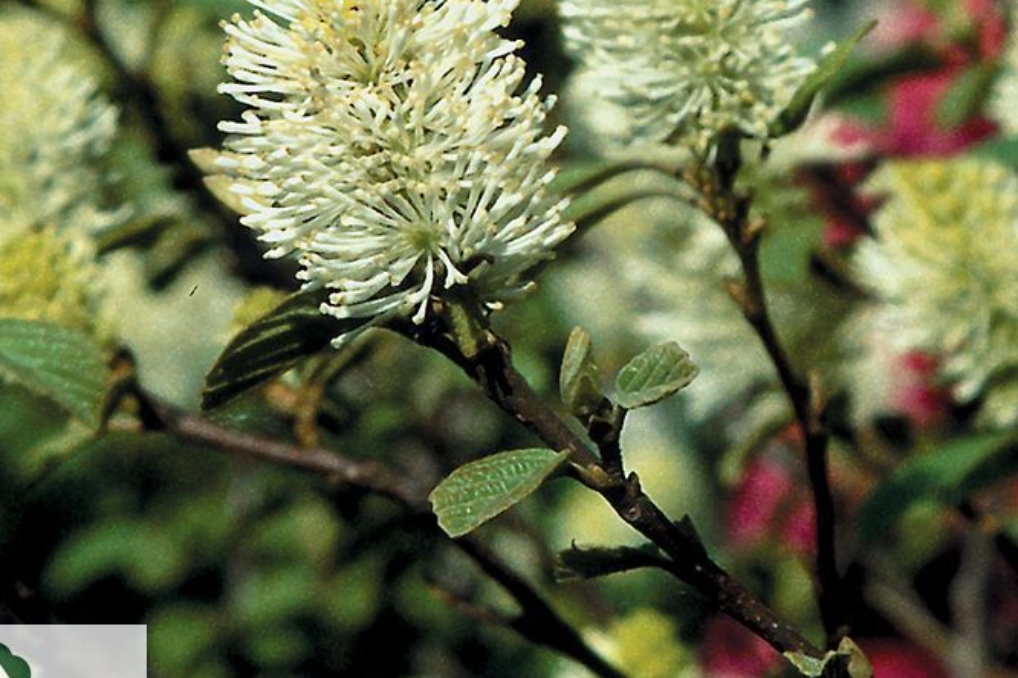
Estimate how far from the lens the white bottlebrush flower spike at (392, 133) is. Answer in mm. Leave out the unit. 345
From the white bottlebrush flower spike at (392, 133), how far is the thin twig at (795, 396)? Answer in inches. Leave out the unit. 3.2
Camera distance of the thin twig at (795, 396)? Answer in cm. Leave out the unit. 39.3
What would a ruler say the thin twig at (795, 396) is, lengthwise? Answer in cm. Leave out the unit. 6.6
